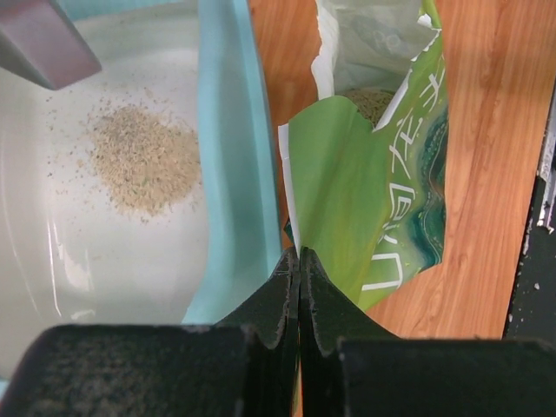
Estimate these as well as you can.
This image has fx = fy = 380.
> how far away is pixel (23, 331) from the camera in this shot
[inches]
16.4 inches
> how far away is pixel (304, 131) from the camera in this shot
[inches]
6.2 inches
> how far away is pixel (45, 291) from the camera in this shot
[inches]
18.1 inches
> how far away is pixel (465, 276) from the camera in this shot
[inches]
15.5 inches
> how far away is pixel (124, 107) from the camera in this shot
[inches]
19.3 inches
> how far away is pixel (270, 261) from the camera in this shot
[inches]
13.1 inches
